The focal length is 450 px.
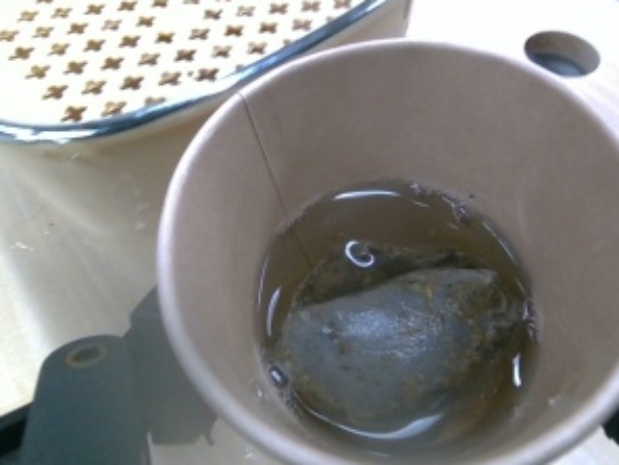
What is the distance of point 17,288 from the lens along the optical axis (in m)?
0.225

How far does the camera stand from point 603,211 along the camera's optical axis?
7.4 centimetres

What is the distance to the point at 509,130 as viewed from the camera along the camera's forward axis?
8.9cm

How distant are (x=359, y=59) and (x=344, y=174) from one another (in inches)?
1.39

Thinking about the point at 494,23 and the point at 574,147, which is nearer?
the point at 574,147

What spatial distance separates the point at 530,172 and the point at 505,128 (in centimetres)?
1.0

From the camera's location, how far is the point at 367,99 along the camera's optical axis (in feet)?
0.312

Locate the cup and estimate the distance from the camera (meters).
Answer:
[251, 138], 0.090 meters

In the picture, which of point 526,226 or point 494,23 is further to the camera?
point 494,23

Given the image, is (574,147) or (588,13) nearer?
(574,147)

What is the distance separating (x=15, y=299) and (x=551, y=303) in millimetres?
229

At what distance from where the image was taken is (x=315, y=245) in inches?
4.74

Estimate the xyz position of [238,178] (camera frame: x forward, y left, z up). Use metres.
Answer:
(0.091, 0.014, 0.011)

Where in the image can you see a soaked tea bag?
(397, 334)

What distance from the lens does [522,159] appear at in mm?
90

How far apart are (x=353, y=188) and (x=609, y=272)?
67 mm

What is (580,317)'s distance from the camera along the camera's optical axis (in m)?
0.079

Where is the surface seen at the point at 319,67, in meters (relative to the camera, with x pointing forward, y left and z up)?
(0.089, -0.002, 0.032)

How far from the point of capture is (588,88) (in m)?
0.269
